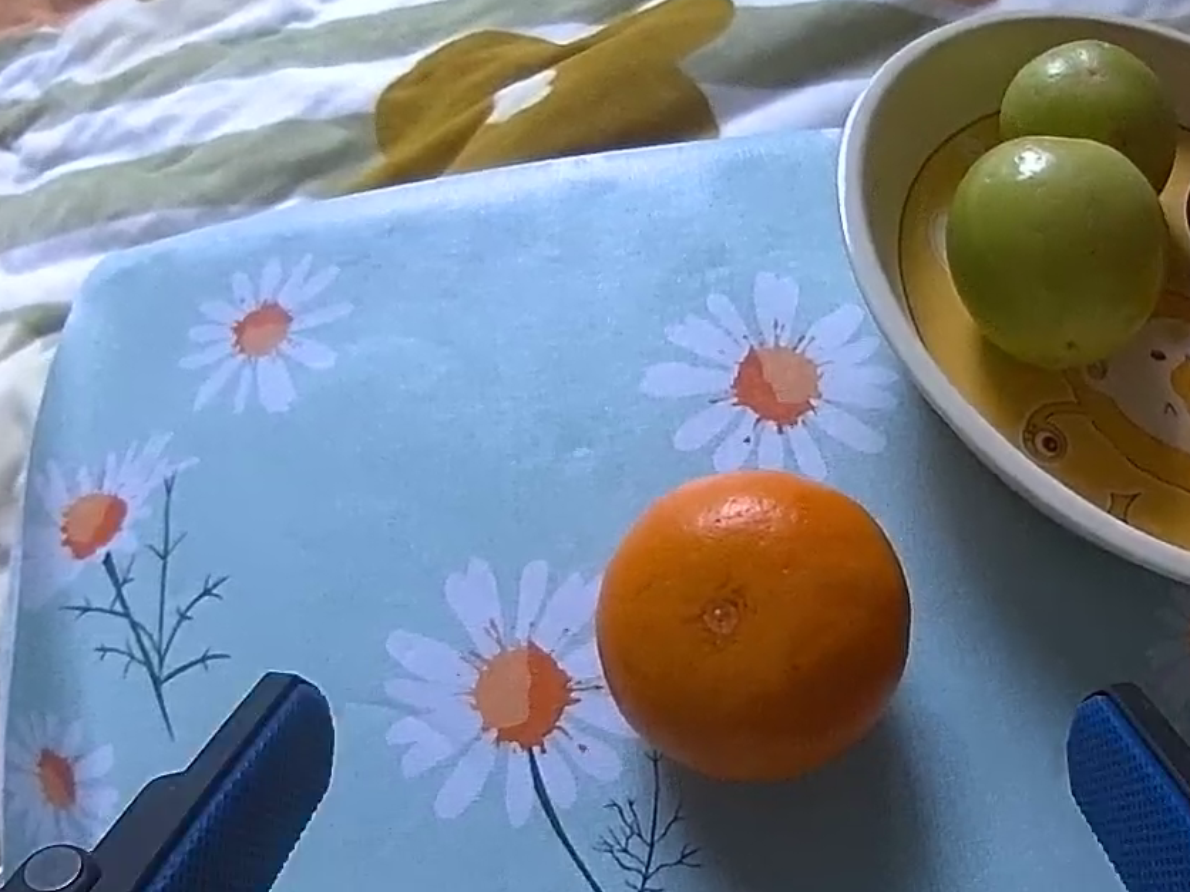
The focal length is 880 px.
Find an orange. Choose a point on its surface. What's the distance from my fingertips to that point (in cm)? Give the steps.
Where the fingertips would meet: at (704, 662), depth ~ 13.1 cm
Orange: at (753, 599), depth ~ 14.2 cm
Forward = object depth - fingertip depth = 14.2 - 13.1 = 1.1 cm
Right of the fingertips ~ 0.8 cm
Down from the fingertips ~ -0.8 cm
Straight-line distance = sqrt(forward**2 + right**2 + down**2) = sqrt(1.1**2 + 0.8**2 + (-0.8)**2) = 1.6 cm
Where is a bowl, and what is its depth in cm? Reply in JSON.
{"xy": [1140, 453], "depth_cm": 19.7}
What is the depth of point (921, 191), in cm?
23.5
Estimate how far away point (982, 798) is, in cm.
16.5
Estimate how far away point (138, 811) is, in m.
0.071
